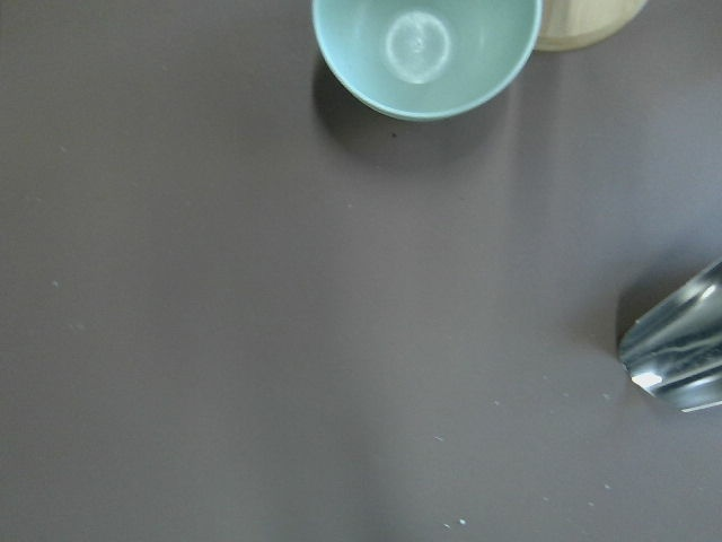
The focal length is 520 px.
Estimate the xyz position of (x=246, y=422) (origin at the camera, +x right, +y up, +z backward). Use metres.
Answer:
(-0.082, -0.108, -0.368)

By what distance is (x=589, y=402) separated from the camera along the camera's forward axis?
1.186ft

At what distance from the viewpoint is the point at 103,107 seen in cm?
37.0

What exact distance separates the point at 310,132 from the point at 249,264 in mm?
102

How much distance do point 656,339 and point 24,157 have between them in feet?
1.479

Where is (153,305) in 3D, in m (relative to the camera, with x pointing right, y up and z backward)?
(-0.148, -0.026, -0.369)

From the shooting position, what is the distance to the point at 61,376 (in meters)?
0.371

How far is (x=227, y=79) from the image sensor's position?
0.367 m

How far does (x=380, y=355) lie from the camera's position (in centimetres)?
36.5

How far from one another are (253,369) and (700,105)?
360 mm

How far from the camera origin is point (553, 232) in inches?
14.24

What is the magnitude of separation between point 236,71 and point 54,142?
0.139 meters

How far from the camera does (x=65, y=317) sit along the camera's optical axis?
37.1 cm

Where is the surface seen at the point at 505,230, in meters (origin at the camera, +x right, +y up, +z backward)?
(0.100, 0.027, -0.363)

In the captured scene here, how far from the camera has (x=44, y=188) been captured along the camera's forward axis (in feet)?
1.218

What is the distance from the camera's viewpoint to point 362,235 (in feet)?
1.198

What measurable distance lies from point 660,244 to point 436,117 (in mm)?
185

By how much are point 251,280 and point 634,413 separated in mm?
282
